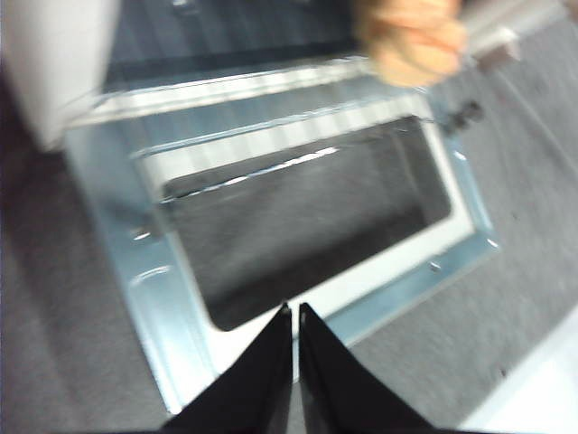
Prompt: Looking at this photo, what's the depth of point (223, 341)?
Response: 21.7 centimeters

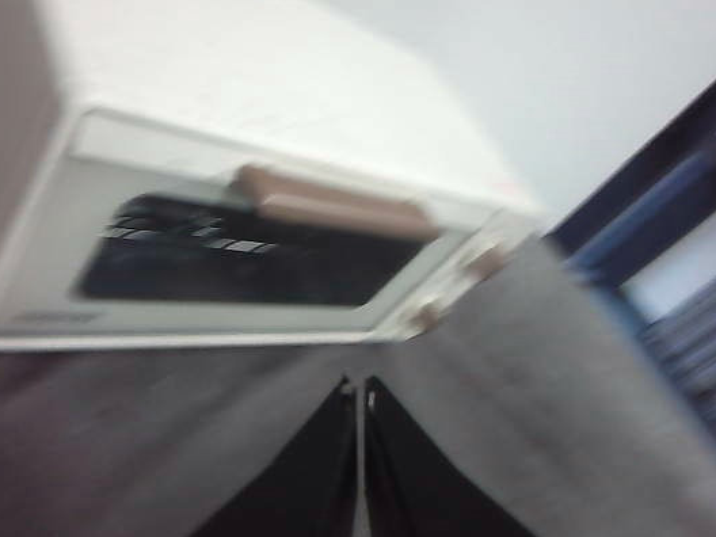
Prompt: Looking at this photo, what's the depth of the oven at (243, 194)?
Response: 31.0 centimeters

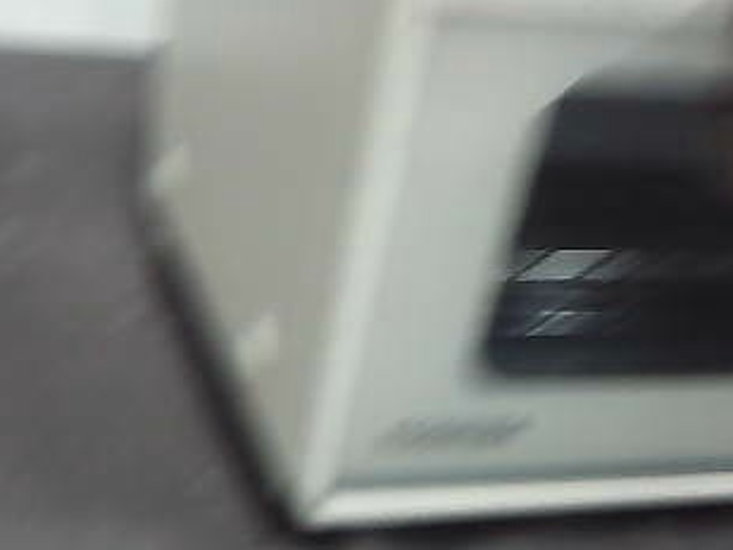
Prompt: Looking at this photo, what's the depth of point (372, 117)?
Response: 23.9 centimeters

